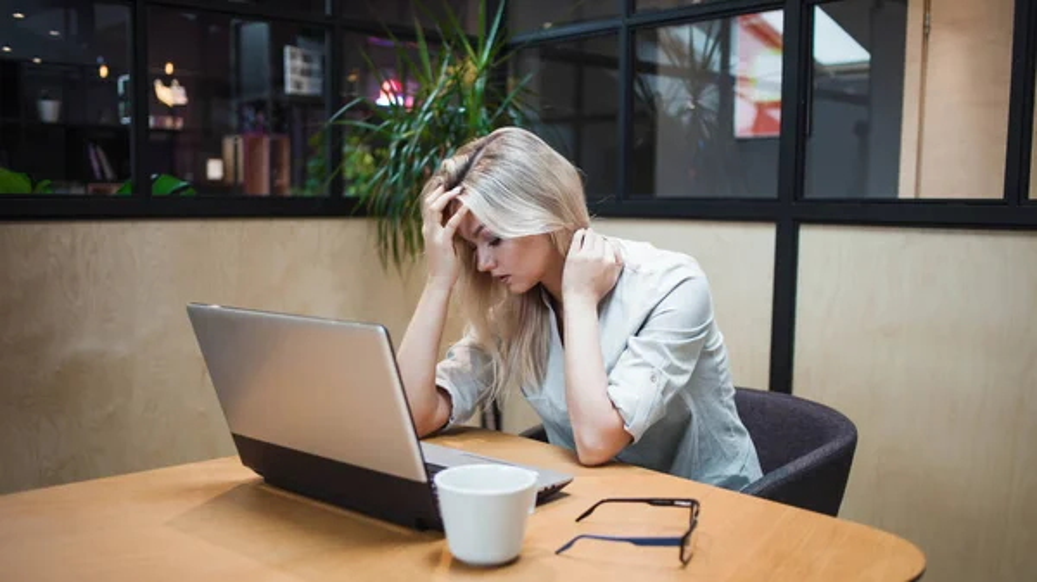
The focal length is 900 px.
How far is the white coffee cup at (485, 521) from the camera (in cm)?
92.2
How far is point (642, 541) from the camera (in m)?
0.998
